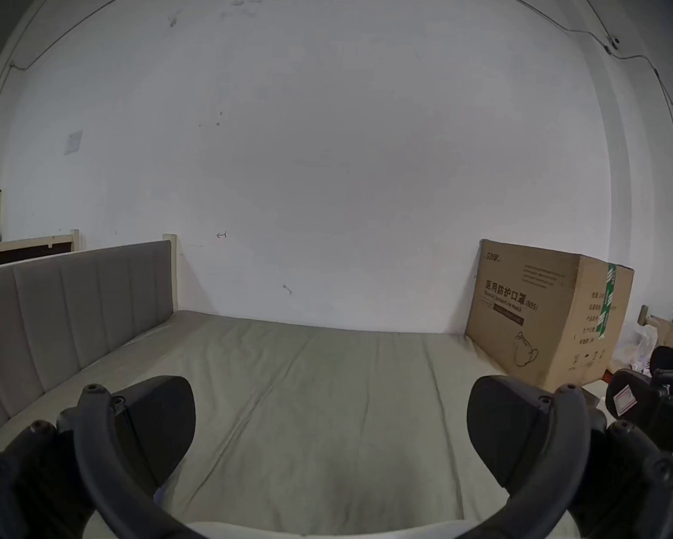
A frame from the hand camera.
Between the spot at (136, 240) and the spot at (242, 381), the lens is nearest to the spot at (242, 381).
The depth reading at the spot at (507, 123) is 38.1 in.
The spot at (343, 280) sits 43.5 in from the camera.
